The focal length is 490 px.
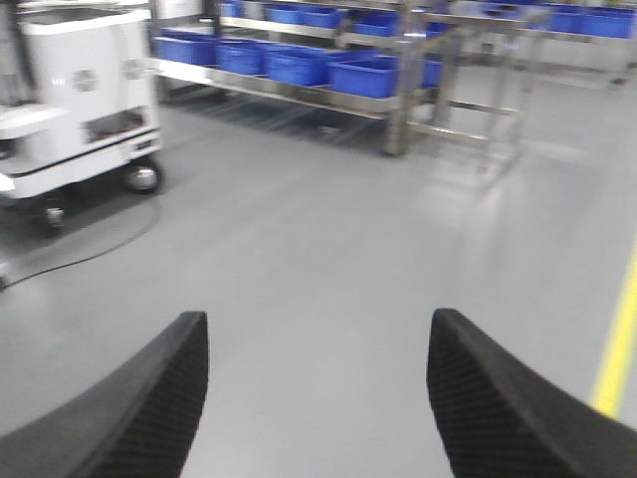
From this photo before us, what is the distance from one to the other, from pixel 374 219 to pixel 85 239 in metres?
1.27

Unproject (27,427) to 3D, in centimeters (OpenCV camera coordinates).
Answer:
(-4.1, 2.9, 7.0)

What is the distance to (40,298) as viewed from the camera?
1.76 m

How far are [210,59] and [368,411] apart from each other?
2.77 m

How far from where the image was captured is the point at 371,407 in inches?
54.12

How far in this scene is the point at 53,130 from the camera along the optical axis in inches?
77.29

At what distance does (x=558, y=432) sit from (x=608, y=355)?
5.794ft

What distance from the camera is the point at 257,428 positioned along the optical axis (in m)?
1.31

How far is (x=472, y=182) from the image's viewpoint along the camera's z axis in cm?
264.7

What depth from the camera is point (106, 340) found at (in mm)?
1588

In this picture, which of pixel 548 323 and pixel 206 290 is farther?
pixel 206 290

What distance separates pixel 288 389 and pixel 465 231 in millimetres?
1168

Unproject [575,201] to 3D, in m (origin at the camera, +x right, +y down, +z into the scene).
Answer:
(1.280, -0.100, 2.457)

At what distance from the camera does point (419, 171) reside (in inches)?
109.25

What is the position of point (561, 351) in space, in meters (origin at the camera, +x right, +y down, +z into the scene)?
(0.770, 0.409, 1.562)

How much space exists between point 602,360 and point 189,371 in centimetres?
173.3

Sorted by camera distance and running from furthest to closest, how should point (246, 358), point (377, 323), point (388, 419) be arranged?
1. point (377, 323)
2. point (246, 358)
3. point (388, 419)

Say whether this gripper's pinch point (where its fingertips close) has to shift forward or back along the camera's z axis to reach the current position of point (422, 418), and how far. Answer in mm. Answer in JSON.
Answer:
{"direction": "forward", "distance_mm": 1225}

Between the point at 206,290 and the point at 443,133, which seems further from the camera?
the point at 443,133

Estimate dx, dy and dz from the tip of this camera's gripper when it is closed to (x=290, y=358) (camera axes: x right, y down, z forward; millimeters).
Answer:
(-86, 394, 1409)

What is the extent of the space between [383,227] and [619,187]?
1.35 m

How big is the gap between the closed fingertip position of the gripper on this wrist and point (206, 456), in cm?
128.2

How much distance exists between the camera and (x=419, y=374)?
58.37 inches

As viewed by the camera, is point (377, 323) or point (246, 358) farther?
point (377, 323)

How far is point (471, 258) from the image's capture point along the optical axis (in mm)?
2016

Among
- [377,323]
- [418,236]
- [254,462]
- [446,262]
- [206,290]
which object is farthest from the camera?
[418,236]

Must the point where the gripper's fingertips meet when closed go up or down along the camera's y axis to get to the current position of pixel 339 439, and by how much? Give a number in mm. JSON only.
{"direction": "down", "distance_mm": 537}
